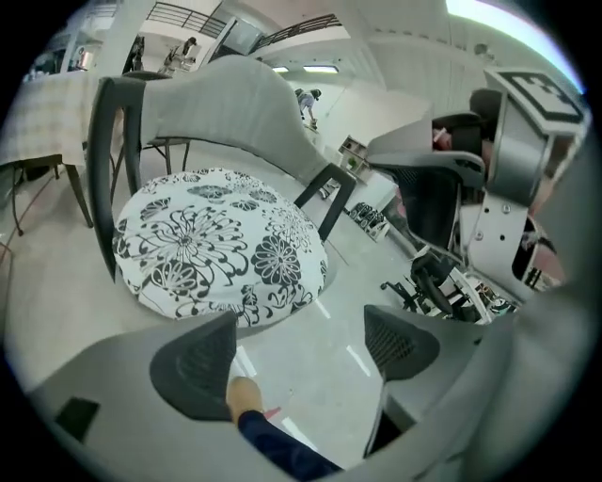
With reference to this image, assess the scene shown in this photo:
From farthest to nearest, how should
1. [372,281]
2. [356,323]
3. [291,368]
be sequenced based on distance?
[372,281], [356,323], [291,368]

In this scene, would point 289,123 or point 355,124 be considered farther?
point 355,124

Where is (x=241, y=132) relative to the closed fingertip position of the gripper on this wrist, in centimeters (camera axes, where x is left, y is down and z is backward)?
(17.8, -36.3, -22.4)

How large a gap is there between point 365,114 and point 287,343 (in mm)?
3648

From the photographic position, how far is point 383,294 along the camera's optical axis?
4.183 feet

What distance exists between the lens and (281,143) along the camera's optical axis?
0.385 m

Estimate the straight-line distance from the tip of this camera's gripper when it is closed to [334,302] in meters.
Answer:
0.878

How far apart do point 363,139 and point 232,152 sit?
7.694 feet

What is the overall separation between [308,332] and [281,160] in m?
0.761

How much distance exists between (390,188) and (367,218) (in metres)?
1.417

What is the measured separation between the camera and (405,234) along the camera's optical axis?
3975 mm

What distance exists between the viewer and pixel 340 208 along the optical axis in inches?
14.22

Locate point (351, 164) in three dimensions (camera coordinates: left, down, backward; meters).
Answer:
(-0.955, -1.417, -2.396)

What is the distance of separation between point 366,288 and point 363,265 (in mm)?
352

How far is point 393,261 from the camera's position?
2.283 metres

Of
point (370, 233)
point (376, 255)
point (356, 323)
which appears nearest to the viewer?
point (356, 323)

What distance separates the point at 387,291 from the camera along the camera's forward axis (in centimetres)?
136.0

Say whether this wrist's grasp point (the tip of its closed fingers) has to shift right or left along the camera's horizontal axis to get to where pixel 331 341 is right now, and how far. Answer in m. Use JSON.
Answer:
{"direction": "right", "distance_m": 0.158}

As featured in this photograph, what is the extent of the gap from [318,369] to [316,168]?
81.3cm

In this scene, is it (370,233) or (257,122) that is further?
(370,233)

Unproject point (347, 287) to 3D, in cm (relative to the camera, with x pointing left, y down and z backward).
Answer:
(-37.5, 38.2, -106.6)

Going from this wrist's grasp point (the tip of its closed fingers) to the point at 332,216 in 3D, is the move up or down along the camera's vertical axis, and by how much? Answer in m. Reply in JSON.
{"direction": "up", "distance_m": 0.115}

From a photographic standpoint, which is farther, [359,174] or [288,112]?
[359,174]

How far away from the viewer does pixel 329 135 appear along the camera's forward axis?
2.733 m

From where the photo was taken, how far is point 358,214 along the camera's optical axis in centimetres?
261.2

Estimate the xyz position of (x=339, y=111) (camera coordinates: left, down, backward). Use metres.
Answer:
(-0.871, -2.889, -2.492)

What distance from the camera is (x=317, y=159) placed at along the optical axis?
38.3 cm
